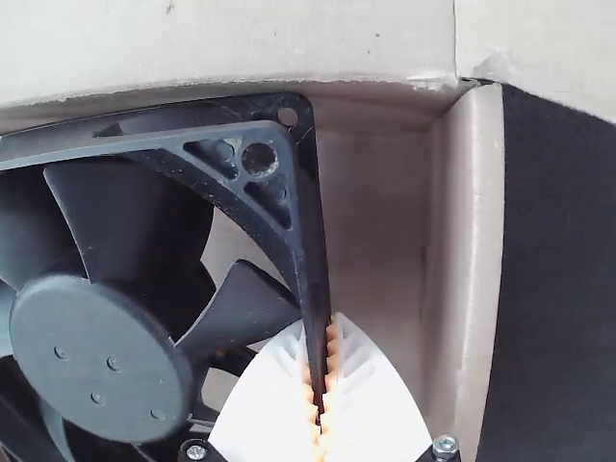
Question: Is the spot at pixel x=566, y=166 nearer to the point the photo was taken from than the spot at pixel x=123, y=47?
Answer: nope

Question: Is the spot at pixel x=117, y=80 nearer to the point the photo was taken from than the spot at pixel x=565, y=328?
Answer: yep

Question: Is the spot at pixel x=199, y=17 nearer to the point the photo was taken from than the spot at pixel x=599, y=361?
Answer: yep

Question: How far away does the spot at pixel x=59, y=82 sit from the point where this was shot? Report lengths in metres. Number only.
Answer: 0.089

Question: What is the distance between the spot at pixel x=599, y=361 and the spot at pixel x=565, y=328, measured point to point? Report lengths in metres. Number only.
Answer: 0.023

